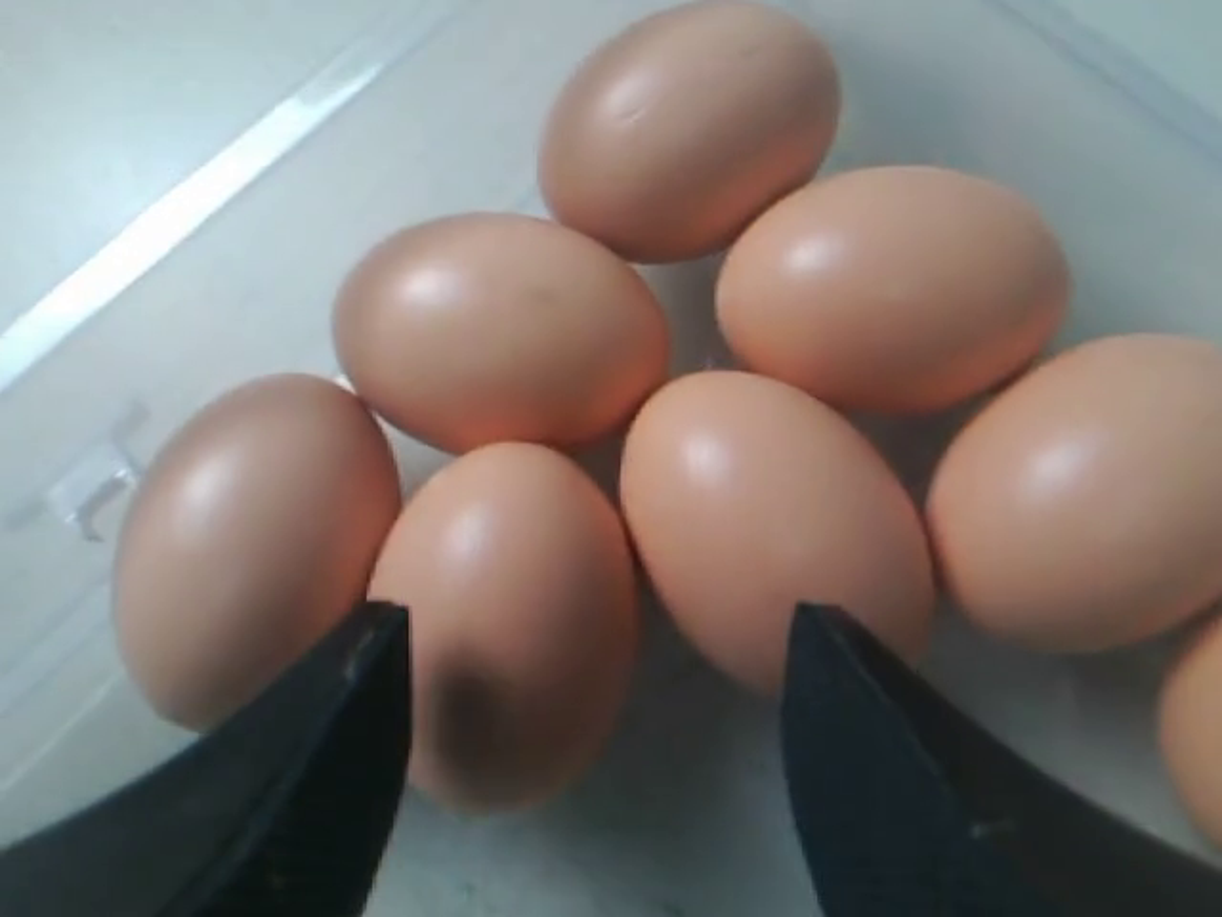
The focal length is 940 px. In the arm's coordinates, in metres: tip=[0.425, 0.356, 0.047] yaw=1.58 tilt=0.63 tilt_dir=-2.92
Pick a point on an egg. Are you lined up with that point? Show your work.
Egg: pixel (701, 113)
Going straight down, the gripper lands at: (627, 668)
Gap right in the picture ≈ 0.013 m
Gap up in the picture ≈ 0.091 m
Picture right, in the arm's axes = (cos(yaw), sin(yaw)) = (cos(1.58), sin(1.58)) = (-0.009, 1.000)
Picture up, in the arm's axes = (-sin(yaw), cos(yaw)) = (-1.000, -0.009)
Move = gap right × picture right + gap up × picture up = 0.013 × (-0.009, 1.000) + 0.091 × (-1.000, -0.009) = (-0.091, 0.012) m
Goal = tip + move = (0.425, 0.356) + (-0.091, 0.012) = (0.334, 0.368) m
Length of the move = √((-0.091)² + 0.012²) = 0.092 m
Lined up (within 0.02 m)? 0.092 ≥ 0.02, so no
